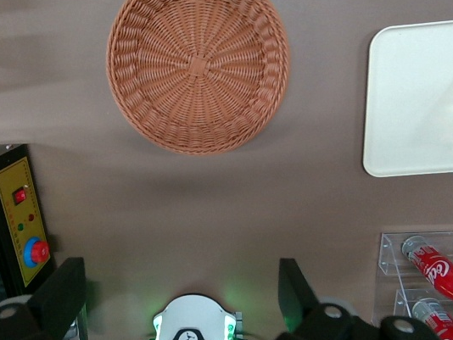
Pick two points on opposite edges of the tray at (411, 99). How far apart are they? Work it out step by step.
Real size ≈ 26.7 cm
Opposite edges: (420, 24), (420, 174)
Size in pixels = 174 - 24 = 150 px
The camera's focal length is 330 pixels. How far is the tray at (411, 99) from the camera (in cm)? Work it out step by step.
Depth = focal length × real size / size in pixels = 330 × 26.7 / 150 = 58.7 cm
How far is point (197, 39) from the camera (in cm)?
54.8
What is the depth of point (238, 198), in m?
0.65
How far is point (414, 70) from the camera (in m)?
0.56
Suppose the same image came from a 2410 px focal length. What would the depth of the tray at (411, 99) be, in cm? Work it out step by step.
Depth = focal length × real size / size in pixels = 2410 × 26.7 / 150 = 429.0 cm
